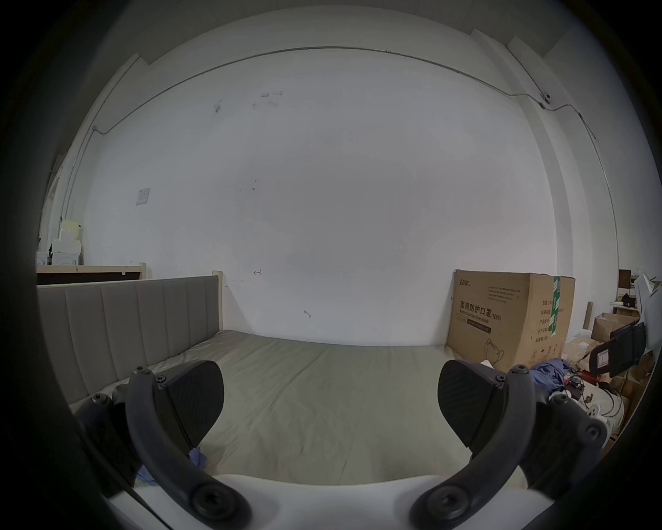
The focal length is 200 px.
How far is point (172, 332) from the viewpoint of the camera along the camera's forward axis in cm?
67.6

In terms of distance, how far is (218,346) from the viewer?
86.3cm

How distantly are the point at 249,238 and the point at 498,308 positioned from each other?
1.43 m

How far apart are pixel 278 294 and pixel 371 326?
595mm

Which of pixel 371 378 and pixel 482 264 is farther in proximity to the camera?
pixel 482 264

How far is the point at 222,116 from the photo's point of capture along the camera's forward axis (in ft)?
3.89

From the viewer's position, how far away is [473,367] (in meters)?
0.06

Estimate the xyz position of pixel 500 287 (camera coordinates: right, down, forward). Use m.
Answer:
(0.777, 0.103, 0.677)

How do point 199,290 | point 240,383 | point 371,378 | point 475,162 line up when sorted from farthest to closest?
point 475,162, point 199,290, point 371,378, point 240,383

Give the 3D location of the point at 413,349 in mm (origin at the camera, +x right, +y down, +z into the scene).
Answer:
(497, 503, 1046)

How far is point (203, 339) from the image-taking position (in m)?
0.91

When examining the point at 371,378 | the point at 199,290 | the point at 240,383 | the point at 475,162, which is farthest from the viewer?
the point at 475,162

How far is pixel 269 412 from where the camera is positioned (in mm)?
472

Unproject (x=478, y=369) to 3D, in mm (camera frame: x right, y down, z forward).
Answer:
(60, 43, 58)

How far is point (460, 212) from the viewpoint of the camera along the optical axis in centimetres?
109.6

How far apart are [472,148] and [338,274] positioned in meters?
1.43

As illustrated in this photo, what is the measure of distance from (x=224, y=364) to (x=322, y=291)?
66.5cm

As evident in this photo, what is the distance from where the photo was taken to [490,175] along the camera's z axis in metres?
1.07

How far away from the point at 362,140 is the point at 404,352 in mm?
1358

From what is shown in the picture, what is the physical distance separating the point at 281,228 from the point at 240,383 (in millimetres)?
873

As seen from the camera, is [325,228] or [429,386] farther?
[325,228]

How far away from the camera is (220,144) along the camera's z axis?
3.880ft

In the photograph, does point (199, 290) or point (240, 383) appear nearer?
point (240, 383)
